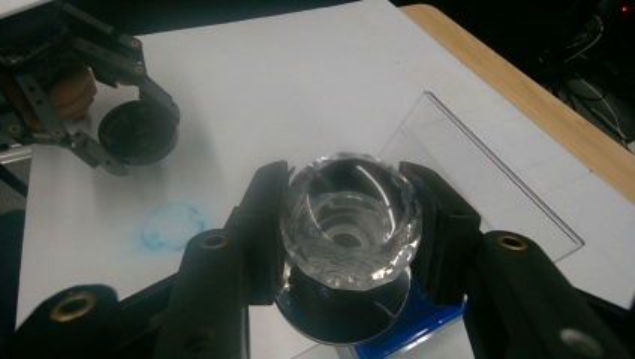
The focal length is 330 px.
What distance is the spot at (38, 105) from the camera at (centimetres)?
21.6 centimetres

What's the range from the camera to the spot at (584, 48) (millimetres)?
1474 millimetres

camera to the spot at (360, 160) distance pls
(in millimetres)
89 millimetres

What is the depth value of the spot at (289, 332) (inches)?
8.6 inches

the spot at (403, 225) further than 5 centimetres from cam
yes

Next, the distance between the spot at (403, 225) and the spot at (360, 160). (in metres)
0.020 metres

